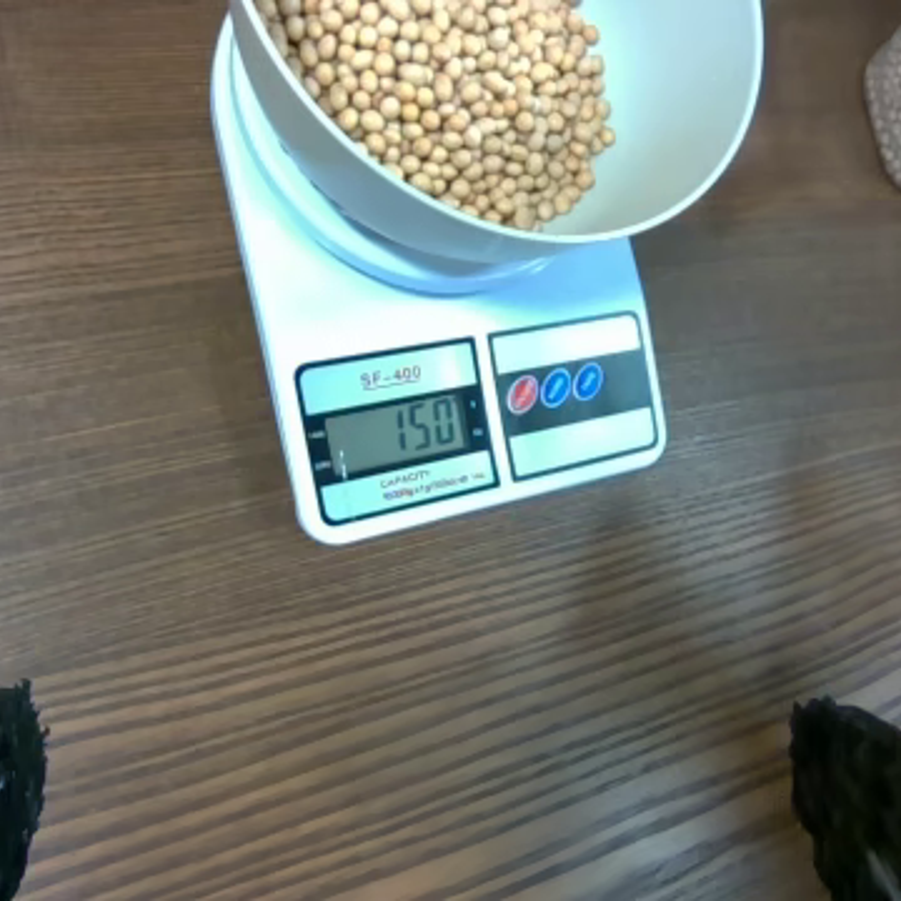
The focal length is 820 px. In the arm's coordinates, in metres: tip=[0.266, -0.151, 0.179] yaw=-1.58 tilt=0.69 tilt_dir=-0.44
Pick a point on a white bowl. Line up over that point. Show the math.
White bowl: pixel (682, 46)
Spot straight below the gripper: (245, 638)
Gap right in the picture ≈ 0.126 m
Gap up in the picture ≈ 0.200 m
Picture right, in the arm's axes = (cos(yaw), sin(yaw)) = (cos(-1.58), sin(-1.58)) = (-0.009, -1.000)
Picture up, in the arm's axes = (-sin(yaw), cos(yaw)) = (1.000, -0.009)
Move = gap right · picture right + gap up · picture up = 0.126 · (-0.009, -1.000) + 0.200 · (1.000, -0.009) = (0.199, -0.128) m
Target = tip + move = (0.266, -0.151) + (0.199, -0.128) = (0.465, -0.279) m
Distance to move = √(0.199² + (-0.128)²) = 0.237 m
Already lined up (within 0.02 m)? 0.237 ≥ 0.02, so no
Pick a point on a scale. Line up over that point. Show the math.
Scale: pixel (466, 374)
Spot straight below the gripper: (245, 638)
Gap right in the picture ≈ 0.071 m
Gap up in the picture ≈ 0.094 m
Picture right, in the arm's axes = (cos(yaw), sin(yaw)) = (cos(-1.58), sin(-1.58)) = (-0.009, -1.000)
Picture up, in the arm's axes = (-sin(yaw), cos(yaw)) = (1.000, -0.009)
Move = gap right · picture right + gap up · picture up = 0.071 · (-0.009, -1.000) + 0.094 · (1.000, -0.009) = (0.093, -0.072) m
Target = tip + move = (0.266, -0.151) + (0.093, -0.072) = (0.359, -0.223) m
Distance to move = √(0.093² + (-0.072)²) = 0.118 m
Already lined up (within 0.02 m)? 0.118 ≥ 0.02, so no
